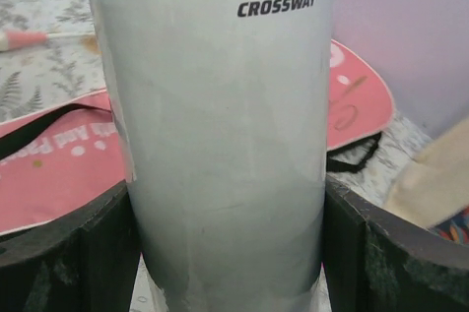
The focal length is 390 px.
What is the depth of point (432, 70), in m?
0.63
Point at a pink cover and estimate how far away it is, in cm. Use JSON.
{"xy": [43, 181], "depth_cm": 35.8}
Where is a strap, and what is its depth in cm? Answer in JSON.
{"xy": [334, 166], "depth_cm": 51.4}
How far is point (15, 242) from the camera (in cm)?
8.3
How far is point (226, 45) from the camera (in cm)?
8.0
